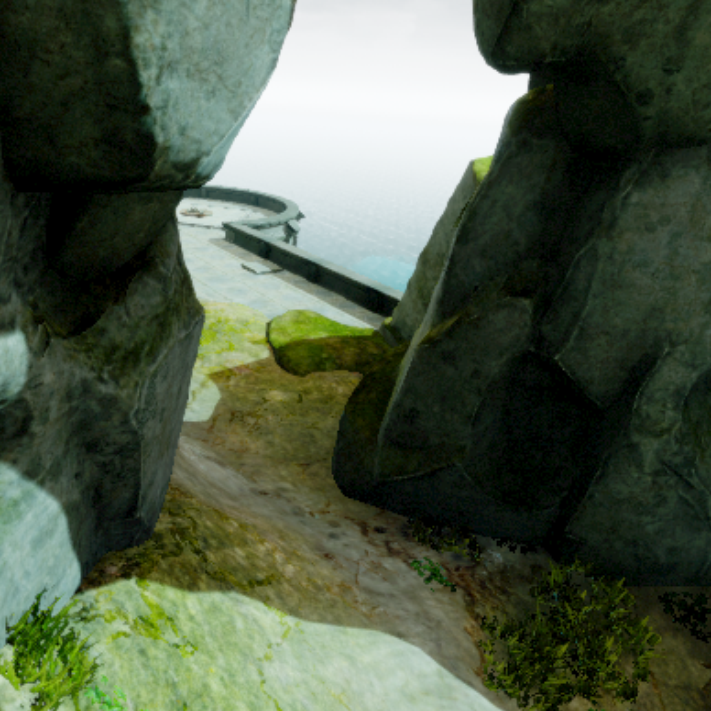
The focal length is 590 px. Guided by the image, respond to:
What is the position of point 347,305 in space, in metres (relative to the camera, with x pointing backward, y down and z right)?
(-21.60, -1.92, -0.42)

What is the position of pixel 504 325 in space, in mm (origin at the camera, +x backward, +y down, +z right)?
(-8480, -459, 1983)

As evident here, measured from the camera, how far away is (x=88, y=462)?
4277 millimetres

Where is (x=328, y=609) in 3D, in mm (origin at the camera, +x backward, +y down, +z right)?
(-6852, 2798, -353)

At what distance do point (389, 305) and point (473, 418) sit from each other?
12.1 meters

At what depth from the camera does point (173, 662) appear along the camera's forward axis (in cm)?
456

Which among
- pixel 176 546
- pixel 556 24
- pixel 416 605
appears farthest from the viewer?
pixel 416 605

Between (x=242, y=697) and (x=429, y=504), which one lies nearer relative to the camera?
(x=242, y=697)

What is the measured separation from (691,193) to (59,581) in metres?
7.68

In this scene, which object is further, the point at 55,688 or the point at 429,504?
the point at 429,504

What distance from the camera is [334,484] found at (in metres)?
10.6

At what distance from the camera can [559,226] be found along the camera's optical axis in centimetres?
820

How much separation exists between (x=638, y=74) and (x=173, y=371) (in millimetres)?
5865

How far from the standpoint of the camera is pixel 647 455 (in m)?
8.45

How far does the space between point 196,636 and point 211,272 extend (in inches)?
782

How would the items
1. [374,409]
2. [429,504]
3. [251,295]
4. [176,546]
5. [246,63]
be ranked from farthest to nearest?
1. [251,295]
2. [374,409]
3. [429,504]
4. [176,546]
5. [246,63]

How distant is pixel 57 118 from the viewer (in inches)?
93.4

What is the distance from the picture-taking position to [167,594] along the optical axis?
503 centimetres

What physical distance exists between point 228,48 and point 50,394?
235 centimetres

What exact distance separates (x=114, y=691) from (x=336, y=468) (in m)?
6.91

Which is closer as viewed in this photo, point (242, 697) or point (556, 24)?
point (242, 697)

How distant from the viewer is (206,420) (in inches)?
475

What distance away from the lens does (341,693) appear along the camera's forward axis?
18.8 feet
